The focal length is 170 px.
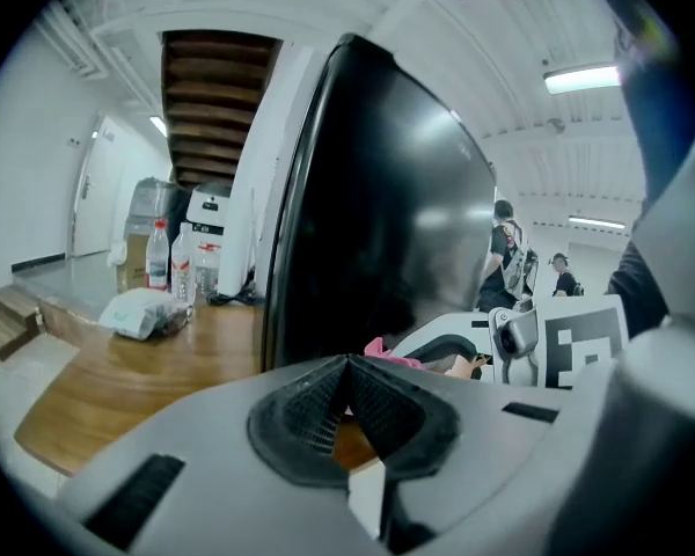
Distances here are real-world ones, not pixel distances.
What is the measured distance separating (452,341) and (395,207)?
14.8 cm

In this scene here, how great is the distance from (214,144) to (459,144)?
2931mm

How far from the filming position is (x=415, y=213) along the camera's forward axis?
194mm

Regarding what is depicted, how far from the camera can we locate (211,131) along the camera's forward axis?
1.432m

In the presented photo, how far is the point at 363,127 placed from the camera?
136 mm

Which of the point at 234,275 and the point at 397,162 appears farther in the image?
the point at 234,275

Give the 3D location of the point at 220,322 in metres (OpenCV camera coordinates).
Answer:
(-0.345, 0.126, 0.410)

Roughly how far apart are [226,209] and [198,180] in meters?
1.468

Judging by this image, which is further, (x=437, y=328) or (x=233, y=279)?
(x=233, y=279)

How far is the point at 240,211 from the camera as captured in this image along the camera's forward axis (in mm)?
999

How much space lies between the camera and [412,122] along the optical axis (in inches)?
6.18

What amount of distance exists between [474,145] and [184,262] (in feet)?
2.313

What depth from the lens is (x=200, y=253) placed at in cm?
118.2

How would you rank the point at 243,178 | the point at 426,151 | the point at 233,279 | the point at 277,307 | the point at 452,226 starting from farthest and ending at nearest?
the point at 233,279, the point at 243,178, the point at 452,226, the point at 426,151, the point at 277,307

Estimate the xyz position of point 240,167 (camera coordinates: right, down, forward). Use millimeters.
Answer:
(-706, -724, 916)

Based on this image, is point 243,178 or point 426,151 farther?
point 243,178

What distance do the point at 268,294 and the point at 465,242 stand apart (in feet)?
1.025

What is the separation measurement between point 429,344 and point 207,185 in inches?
83.21

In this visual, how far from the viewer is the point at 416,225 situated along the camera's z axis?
199mm

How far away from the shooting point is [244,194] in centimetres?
98.8

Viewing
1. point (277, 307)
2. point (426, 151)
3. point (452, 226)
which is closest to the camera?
point (277, 307)

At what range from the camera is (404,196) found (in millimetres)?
180

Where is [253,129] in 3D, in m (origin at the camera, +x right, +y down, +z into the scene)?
(-0.641, -1.006, 0.866)
